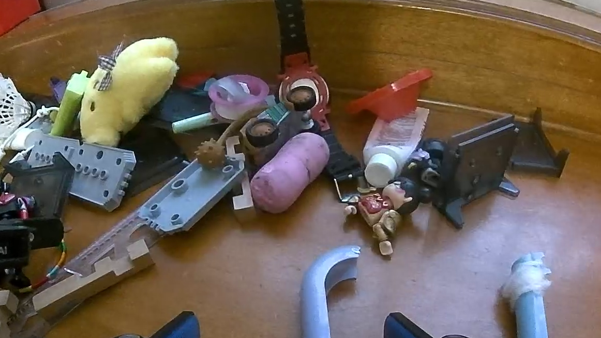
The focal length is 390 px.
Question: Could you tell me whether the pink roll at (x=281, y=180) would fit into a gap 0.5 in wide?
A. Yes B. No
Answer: B. No

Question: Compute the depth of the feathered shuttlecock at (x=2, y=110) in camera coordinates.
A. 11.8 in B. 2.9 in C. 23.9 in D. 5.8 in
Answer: A. 11.8 in

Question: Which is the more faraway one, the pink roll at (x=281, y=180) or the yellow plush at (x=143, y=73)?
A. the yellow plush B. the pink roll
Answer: A. the yellow plush

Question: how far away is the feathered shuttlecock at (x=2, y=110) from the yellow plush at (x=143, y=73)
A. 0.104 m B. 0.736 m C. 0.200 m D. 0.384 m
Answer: C. 0.200 m

